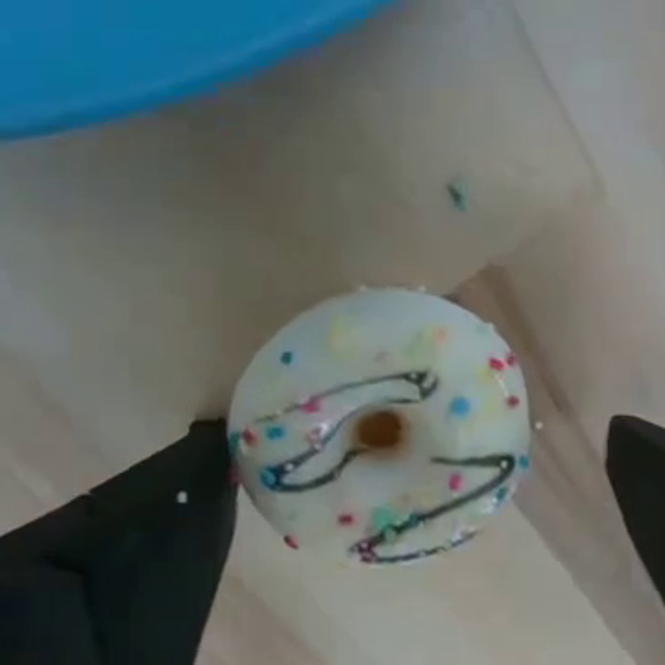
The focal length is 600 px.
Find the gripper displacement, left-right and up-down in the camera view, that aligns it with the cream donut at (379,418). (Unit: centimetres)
0.8 left, 1.0 up
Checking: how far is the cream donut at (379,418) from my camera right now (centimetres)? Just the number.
9.7
